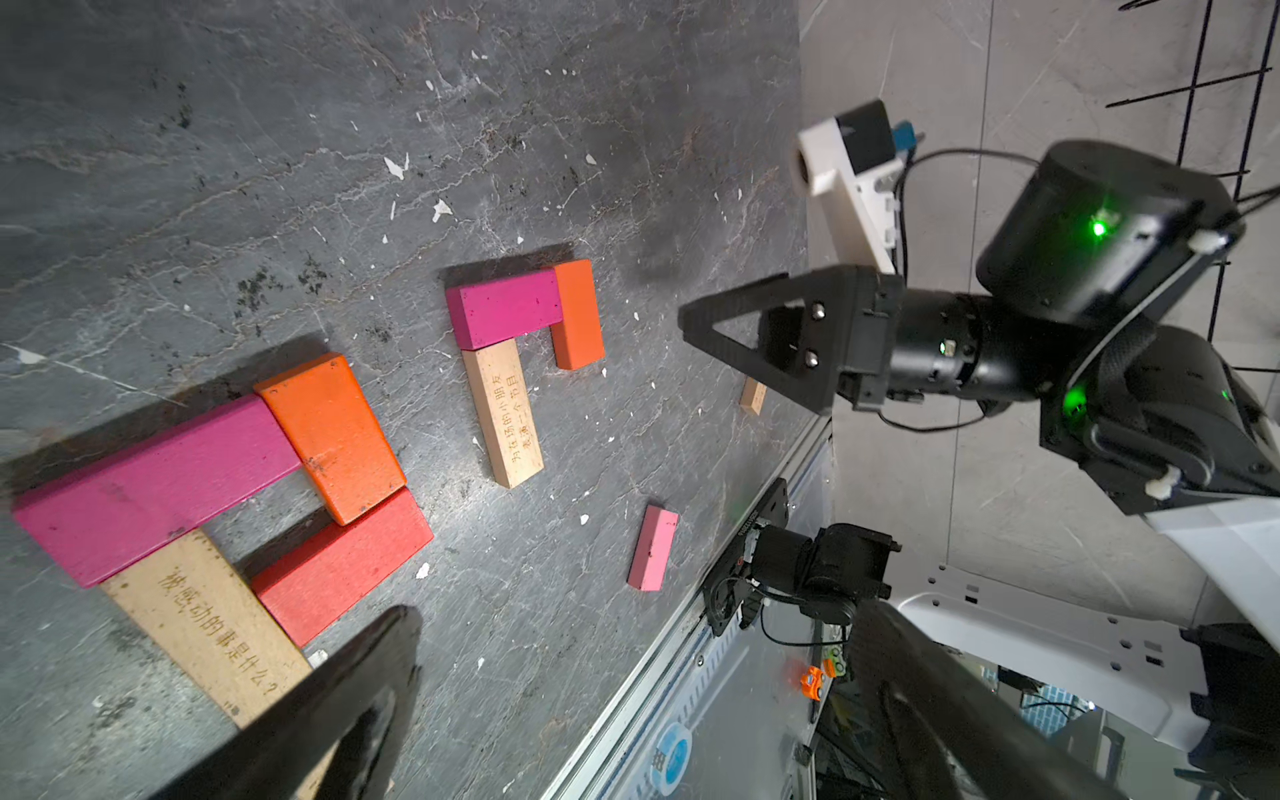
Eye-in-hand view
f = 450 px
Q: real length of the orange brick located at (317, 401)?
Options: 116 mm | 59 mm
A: 59 mm
